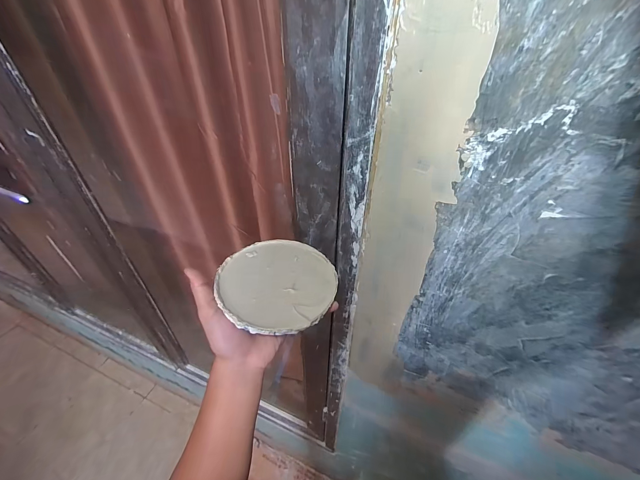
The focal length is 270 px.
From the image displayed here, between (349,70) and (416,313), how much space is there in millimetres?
349

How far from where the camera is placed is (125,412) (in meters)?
1.367

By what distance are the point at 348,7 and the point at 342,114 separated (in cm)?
9.2

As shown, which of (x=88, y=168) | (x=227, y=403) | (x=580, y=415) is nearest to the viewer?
(x=227, y=403)

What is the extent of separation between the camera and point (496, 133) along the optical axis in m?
0.254

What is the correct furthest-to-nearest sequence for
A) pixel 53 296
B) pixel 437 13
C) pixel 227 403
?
pixel 53 296 > pixel 227 403 > pixel 437 13

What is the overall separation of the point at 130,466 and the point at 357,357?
1361 millimetres

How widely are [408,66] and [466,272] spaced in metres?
0.250

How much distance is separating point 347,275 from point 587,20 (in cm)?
36.3

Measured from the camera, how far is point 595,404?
38.9 cm

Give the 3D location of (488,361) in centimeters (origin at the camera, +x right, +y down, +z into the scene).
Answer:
(26.5, 19.2, 43.0)

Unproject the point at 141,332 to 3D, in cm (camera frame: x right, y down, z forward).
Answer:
(-78.0, 40.5, 119.3)

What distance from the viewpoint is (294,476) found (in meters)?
1.211

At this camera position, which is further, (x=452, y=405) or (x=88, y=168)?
(x=88, y=168)

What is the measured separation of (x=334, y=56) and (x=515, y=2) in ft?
0.495

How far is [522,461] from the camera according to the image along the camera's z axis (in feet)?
1.827

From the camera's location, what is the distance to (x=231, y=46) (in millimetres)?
563

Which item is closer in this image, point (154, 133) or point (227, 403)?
point (227, 403)

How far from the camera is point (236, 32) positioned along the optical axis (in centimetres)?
55.3

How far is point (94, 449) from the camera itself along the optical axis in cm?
124.5

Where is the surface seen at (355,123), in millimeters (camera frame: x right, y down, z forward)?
(39, -129, 302)

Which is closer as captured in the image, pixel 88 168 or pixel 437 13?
pixel 437 13

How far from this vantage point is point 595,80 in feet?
0.688
